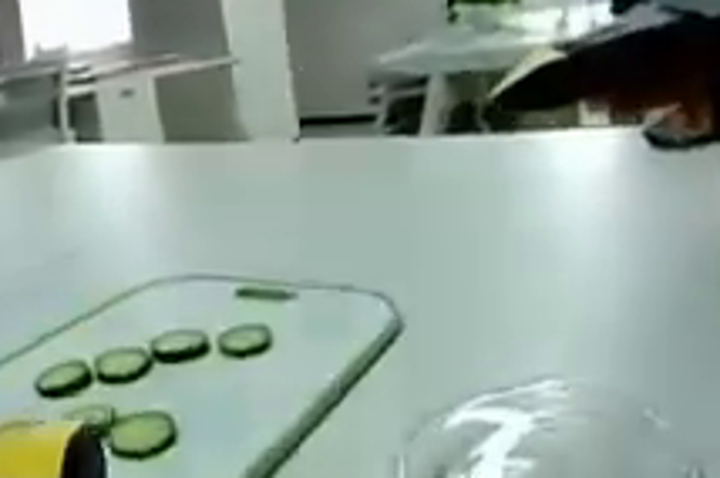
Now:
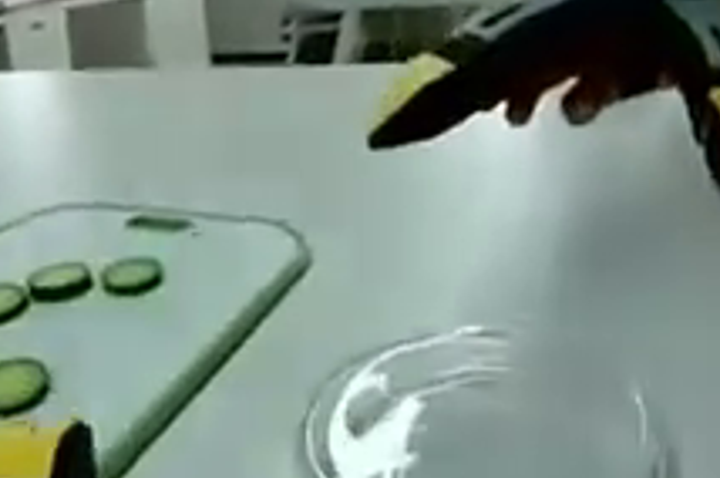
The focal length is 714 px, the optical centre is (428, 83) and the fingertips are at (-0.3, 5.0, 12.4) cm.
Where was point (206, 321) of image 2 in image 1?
[312, 379]
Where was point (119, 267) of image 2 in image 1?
[233, 333]
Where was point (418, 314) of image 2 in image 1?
[500, 370]
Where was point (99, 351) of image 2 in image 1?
[218, 405]
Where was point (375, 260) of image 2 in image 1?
[464, 322]
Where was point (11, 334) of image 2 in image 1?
[139, 391]
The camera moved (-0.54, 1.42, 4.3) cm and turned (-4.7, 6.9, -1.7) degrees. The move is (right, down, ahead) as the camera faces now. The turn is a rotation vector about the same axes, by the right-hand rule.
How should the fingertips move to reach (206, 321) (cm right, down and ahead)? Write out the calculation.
Match in image 1: (312, 379)
Lens distortion: too large to triangulate
Estimated depth ≈ 27.2 cm
Right of the camera ≈ -9.1 cm
Down from the camera ≈ 9.8 cm
From the fingertips = (right, down, depth) - fingertips = (-9.1, 9.8, 27.2) - (-0.3, 5.0, 12.4) = (-8.8, 4.8, 14.8) cm
Is that point where the fingertips would close? no
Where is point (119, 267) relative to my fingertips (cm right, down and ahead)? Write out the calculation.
Match in image 1: (233, 333)
Lens distortion: too large to triangulate
Estimated depth ≈ 31.2 cm
Right of the camera ≈ -14.9 cm
Down from the camera ≈ 8.8 cm
From the fingertips = (right, down, depth) - fingertips = (-14.9, 8.8, 31.2) - (-0.3, 5.0, 12.4) = (-14.6, 3.8, 18.8) cm
Is that point where the fingertips would close? no
